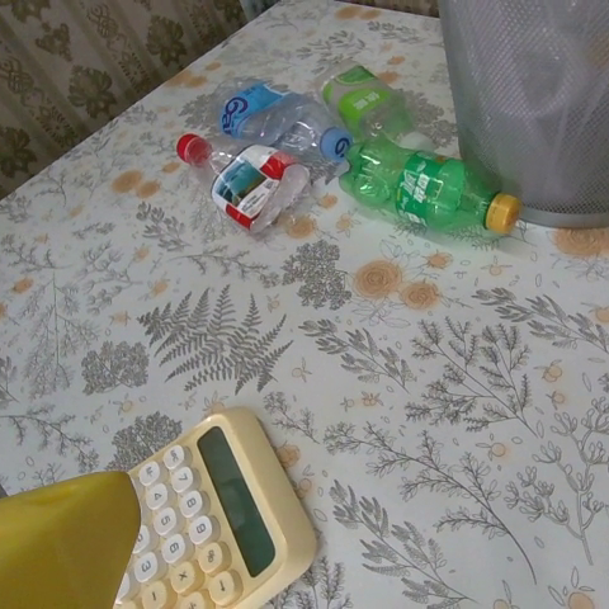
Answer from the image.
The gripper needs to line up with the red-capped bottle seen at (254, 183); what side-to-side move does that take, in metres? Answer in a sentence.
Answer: To be in line with the red-capped bottle seen at (254, 183), the fingertips should slide 0.115 m left.
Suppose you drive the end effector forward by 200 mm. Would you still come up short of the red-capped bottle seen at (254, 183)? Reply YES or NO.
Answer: YES.
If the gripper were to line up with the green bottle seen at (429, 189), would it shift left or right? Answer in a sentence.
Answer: The green bottle seen at (429, 189) is positioned to the gripper's right.
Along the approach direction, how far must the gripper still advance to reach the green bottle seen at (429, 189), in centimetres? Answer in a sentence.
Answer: To be level with the green bottle seen at (429, 189), the gripper must still advance 32.9 cm.
